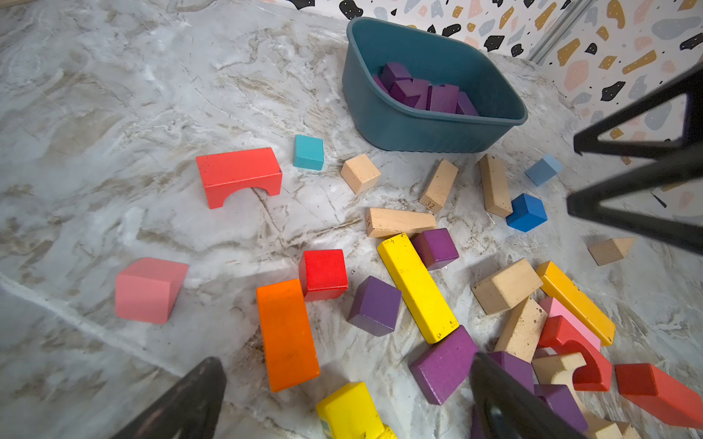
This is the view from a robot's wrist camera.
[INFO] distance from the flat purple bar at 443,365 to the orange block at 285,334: 12.4 cm
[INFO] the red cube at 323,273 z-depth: 17.8 cm
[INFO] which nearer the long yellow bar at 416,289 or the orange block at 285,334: the orange block
